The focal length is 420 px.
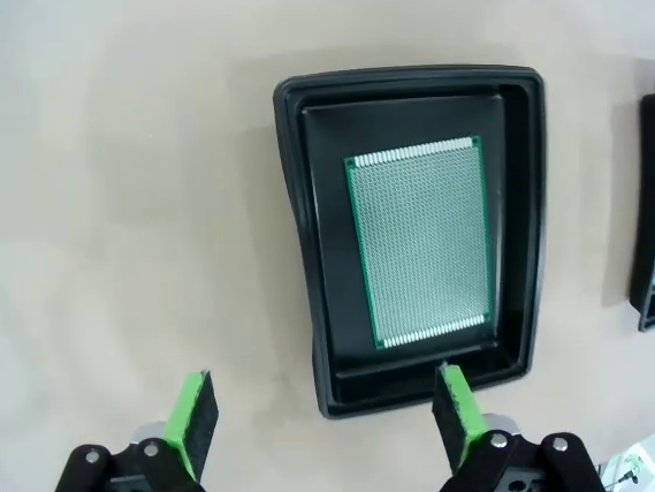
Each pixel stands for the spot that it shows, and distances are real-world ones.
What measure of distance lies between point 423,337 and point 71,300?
22.3 centimetres

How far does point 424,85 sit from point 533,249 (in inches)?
4.40

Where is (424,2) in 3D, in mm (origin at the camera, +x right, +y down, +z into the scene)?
(53, -134, 197)

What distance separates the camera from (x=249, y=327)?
24.1 cm

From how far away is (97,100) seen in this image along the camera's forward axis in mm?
190

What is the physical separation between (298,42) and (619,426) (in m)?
0.46

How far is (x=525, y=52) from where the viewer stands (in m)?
0.21

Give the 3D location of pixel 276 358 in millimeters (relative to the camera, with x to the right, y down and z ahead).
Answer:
(-31, 70, 250)

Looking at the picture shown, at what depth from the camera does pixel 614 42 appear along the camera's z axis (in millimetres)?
214

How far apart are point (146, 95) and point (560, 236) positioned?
0.27 m

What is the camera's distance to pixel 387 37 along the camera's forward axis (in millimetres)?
201

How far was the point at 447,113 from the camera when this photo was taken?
21.5 cm

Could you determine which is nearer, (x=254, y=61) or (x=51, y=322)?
(x=254, y=61)

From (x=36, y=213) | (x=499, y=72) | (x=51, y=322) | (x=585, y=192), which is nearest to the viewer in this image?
(x=499, y=72)

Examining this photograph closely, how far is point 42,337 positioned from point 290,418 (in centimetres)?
17.9

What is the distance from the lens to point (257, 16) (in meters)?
0.19

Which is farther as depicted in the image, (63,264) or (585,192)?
(585,192)

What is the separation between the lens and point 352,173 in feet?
0.72

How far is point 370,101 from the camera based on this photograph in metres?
0.21

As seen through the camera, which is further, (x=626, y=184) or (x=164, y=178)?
(x=626, y=184)

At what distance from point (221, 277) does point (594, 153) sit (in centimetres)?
25.4

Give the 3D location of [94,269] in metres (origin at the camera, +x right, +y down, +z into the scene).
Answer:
(-0.136, 0.013, 0.217)

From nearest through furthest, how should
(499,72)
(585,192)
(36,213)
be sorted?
(499,72) → (36,213) → (585,192)
